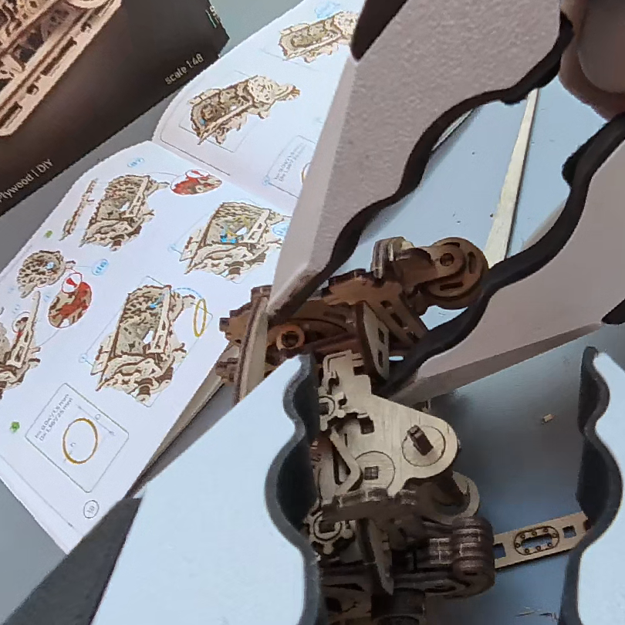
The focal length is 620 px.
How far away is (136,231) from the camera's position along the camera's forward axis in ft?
0.976

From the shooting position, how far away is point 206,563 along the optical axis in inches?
3.21

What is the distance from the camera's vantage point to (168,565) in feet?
0.271

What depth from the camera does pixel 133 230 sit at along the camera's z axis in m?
0.298

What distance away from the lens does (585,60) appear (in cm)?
14.2

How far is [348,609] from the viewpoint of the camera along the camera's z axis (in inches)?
5.31

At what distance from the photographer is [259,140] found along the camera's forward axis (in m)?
0.311

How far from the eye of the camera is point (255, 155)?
0.308 metres

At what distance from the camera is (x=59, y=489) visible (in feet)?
0.809
